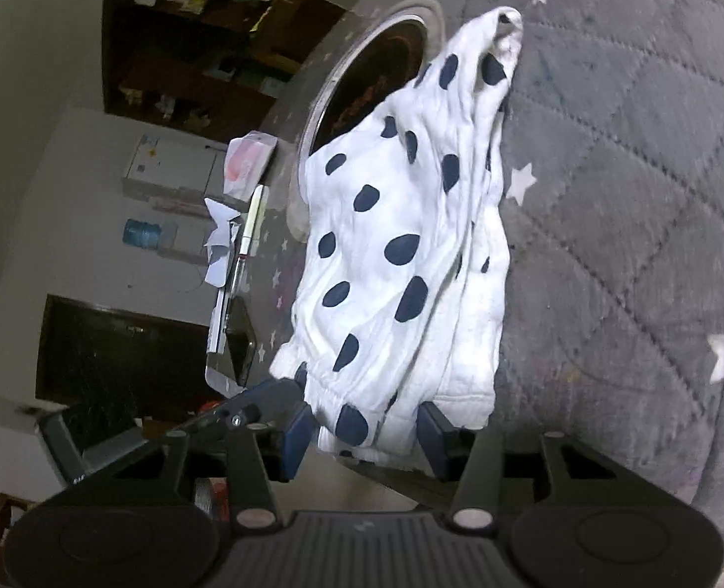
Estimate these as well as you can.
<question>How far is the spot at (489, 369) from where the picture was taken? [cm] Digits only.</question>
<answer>15.4</answer>
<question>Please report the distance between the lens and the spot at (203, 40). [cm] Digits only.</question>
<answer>271.2</answer>
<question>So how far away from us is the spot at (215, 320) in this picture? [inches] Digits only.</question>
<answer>28.8</answer>
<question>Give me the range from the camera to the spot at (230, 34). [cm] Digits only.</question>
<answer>273.8</answer>
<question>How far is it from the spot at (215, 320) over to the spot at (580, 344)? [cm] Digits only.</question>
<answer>72.3</answer>
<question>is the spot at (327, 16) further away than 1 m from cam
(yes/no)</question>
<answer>yes</answer>
